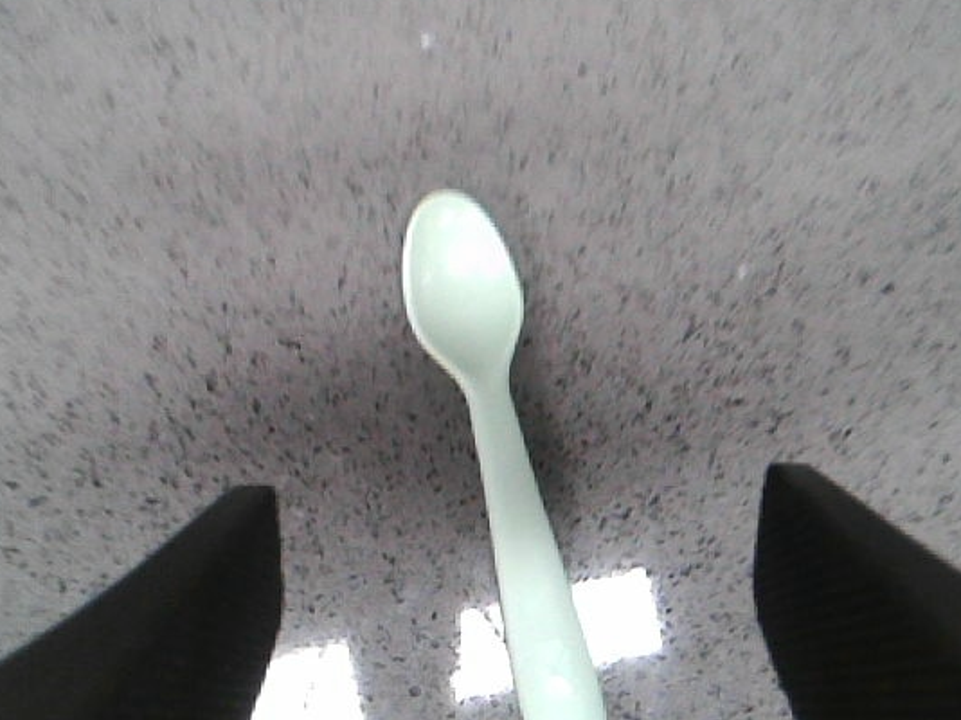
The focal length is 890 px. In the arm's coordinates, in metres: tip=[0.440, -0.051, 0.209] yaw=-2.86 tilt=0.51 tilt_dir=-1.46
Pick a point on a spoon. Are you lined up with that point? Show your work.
Spoon: pixel (459, 279)
Where the gripper would land: (456, 472)
Error right in the image ≈ -0.001 m
Error up in the image ≈ 0.054 m
Image right, in the arm's axes = (cos(yaw), sin(yaw)) = (cos(-2.86), sin(-2.86)) = (-0.961, -0.278)
Image up, in the arm's axes = (-sin(yaw), cos(yaw)) = (0.278, -0.961)
Move = error right · image right + error up · image up = -0.001 · (-0.961, -0.278) + 0.054 · (0.278, -0.961) = (0.016, -0.052) m
Goal = tip + move = (0.440, -0.051) + (0.016, -0.052) = (0.456, -0.103) m
Length of the move = √(0.016² + (-0.052)²) = 0.054 m
Lined up (within 0.02 m)? 0.054 ≥ 0.02, so no
